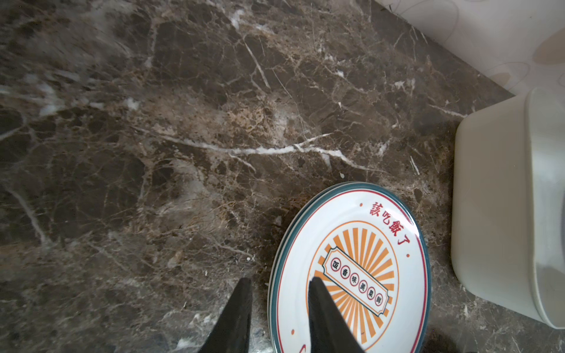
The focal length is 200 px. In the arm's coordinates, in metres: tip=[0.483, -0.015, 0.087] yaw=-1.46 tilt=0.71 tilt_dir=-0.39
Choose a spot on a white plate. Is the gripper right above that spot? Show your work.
White plate: at (342, 233)
Going straight down, the gripper lands at: (243, 256)
Gap right in the image ≈ 0.094 m
Gap up in the image ≈ 0.014 m
Image right, in the arm's axes = (cos(yaw), sin(yaw)) = (cos(-1.46), sin(-1.46)) = (0.111, -0.994)
Image up, in the arm's axes = (-sin(yaw), cos(yaw)) = (0.994, 0.111)
Move = gap right × image right + gap up × image up = 0.094 × (0.111, -0.994) + 0.014 × (0.994, 0.111) = (0.024, -0.092) m
Target = tip + move = (0.483, -0.015) + (0.024, -0.092) = (0.507, -0.107) m
Length of the move = √(0.024² + (-0.092)²) = 0.095 m
Lined up (within 0.02 m)? 0.095 ≥ 0.02, so no
